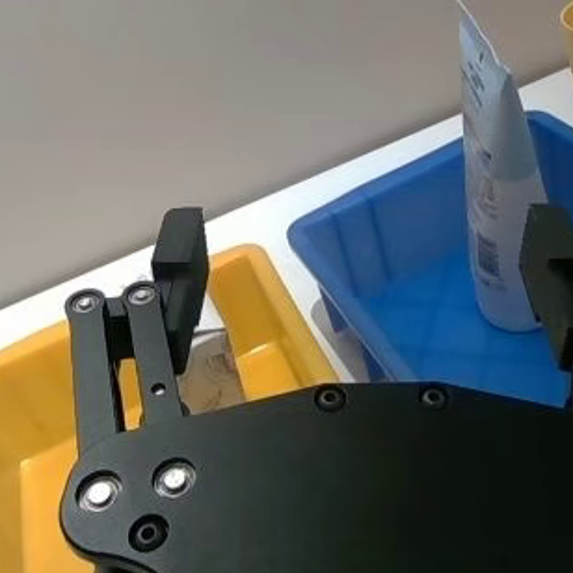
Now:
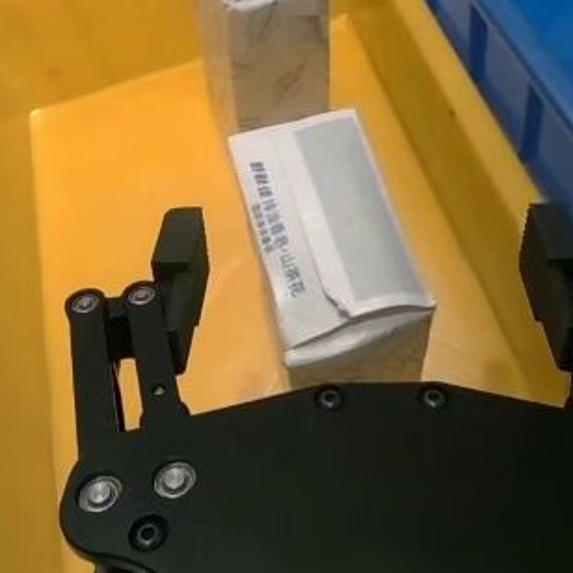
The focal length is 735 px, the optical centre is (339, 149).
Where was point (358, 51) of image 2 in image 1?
[285, 369]
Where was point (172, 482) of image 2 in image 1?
on the gripper
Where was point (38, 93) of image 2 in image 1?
[27, 446]
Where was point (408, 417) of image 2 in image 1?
on the gripper
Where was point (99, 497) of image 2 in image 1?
on the gripper
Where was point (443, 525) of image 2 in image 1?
on the gripper
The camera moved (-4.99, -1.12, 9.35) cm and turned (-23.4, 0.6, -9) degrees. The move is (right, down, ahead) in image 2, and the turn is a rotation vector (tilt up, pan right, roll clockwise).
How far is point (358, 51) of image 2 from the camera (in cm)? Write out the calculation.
In image 1: (285, 369)
Lens distortion: small
Without the rotation = (285, 369) rotated by (23.4, -0.6, 9) degrees = (270, 52)
Shift in x = 270 − 358 = -88 px
Pixels from centre = 270 − 339 = -69 px
Depth = (focal length × move right − pixels from centre × move ahead) / shift = (735 × (-4.99) − (-69) × 9.35) / (-88) = (-3667.65 − (-645.15)) / (-88) = -3022.5 / (-88) = 34.3 cm
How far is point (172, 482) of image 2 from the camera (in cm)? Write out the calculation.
In image 1: it moves with the camera, so can't triangulate
Depth ≈ 10.5 cm
